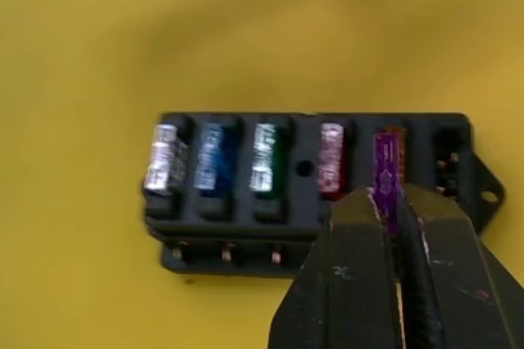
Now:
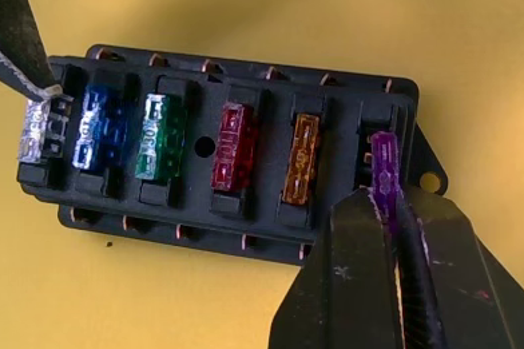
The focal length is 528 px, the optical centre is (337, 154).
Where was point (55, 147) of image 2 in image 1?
[175, 182]
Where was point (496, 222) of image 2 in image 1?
out of view
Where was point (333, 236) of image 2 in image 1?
on the gripper
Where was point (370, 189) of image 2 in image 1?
on the gripper
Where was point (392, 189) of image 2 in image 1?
on the gripper
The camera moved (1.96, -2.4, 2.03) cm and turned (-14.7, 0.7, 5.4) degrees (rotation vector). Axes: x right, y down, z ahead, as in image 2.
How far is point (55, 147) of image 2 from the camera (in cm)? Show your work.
Same point in image 1: (175, 182)
Lens distortion: small
With the camera's turn undone = (175, 182) rotated by (14.7, -0.7, -5.4) degrees = (162, 61)
Disparity in x = 162 - 55 = 107 px
Pixels from centre = 162 - 337 = -175 px
Depth = (focal length * move right - pixels from centre * move ahead) / disparity = (528 * 1.96 - (-175) * 2.03) / 107 = (1034.88 - (-355.25)) / 107 = 1390.13 / 107 = 13.0 cm
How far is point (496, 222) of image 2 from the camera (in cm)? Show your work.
Same point in image 1: out of view, so can't triangulate
Depth by eye ~ 13.1 cm
